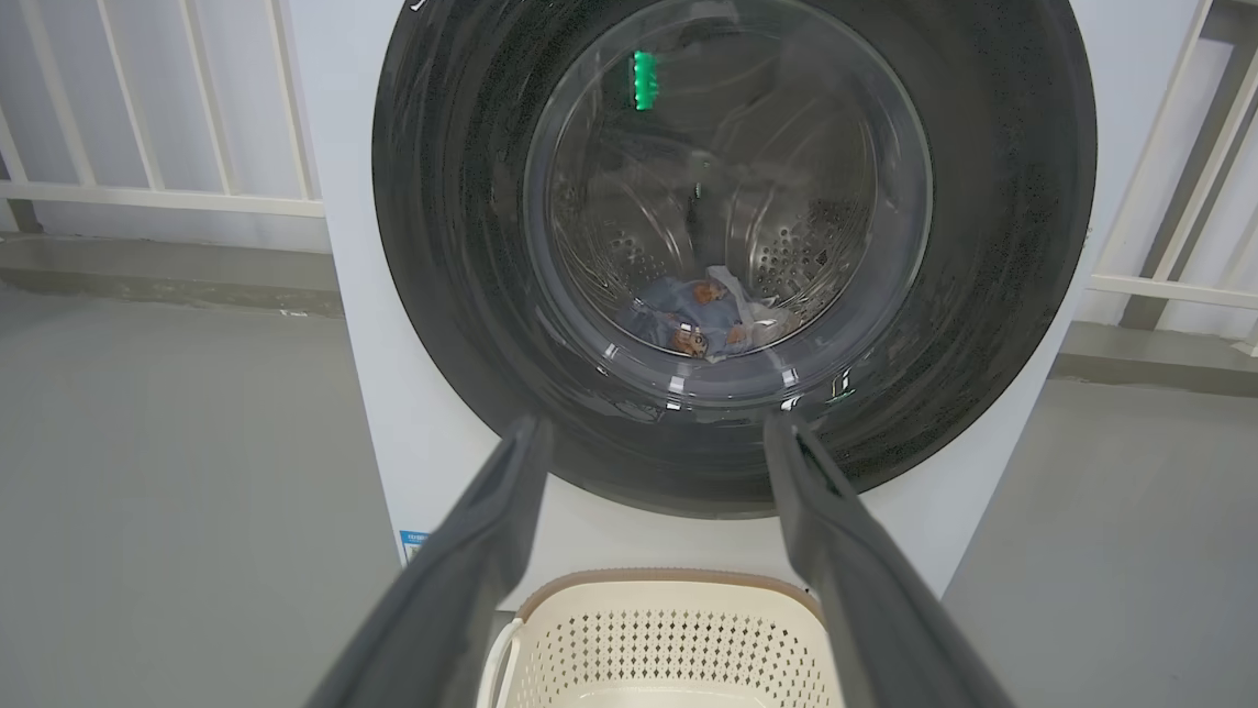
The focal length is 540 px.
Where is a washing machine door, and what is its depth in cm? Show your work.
Position in the image: (454, 225)
Opposite edges: (380, 234), (1082, 234)
Apparent span = 1082 - 380 = 702 px
Actual span: about 46.7 cm
Distance from the camera = focal length * actual span / apparent span = 540 * 46.7 / 702 = 35.9 cm
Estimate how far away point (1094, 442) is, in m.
1.018
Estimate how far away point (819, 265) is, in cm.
45.6
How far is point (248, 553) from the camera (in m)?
0.631
